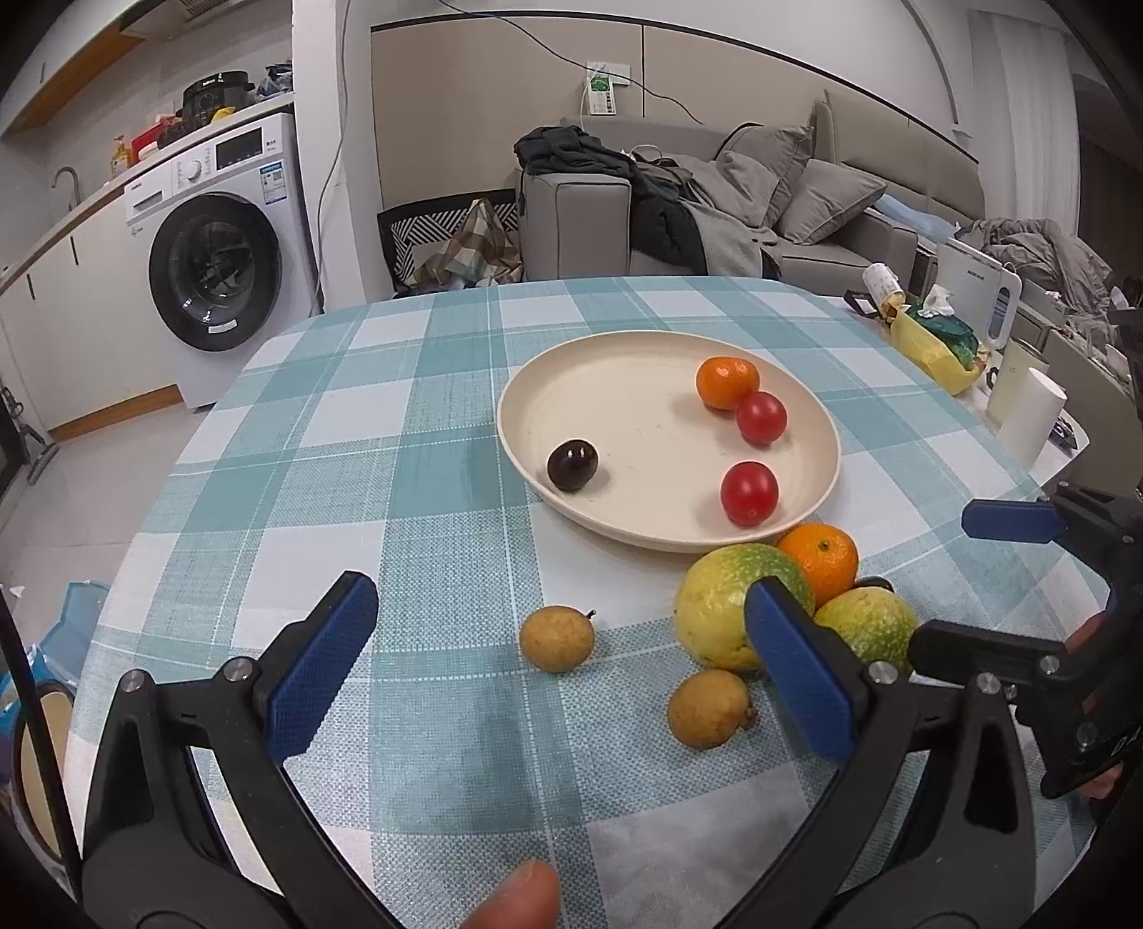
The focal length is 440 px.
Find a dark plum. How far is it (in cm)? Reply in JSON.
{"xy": [573, 465], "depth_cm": 24.8}
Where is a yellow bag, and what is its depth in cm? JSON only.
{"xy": [929, 344], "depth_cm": 53.2}
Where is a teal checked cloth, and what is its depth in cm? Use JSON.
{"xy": [399, 444], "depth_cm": 30.3}
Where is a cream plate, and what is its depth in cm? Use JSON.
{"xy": [643, 401], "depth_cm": 32.6}
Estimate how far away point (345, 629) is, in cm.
9.2
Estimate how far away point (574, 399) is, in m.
0.325
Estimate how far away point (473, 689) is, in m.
0.169
